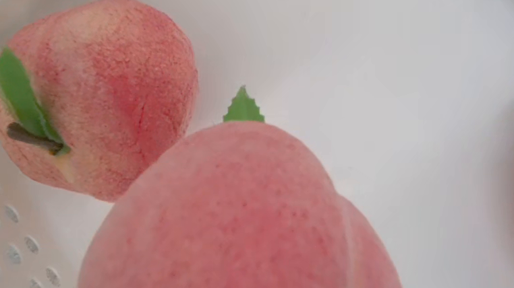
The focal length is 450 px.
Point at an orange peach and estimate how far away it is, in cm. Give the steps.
Pixel: (107, 58)
Edge pixels: (17, 163), (168, 18)
Size in the image = sqrt((168 - 17)^2 + (163 - 18)^2) = 209 px
Actual size ≈ 6.9 cm
Depth = focal length * actual size / size in the image = 450 * 6.9 / 209 = 14.9 cm
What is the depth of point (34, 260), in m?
0.177
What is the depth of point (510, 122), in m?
0.205
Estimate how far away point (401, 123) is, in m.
0.203
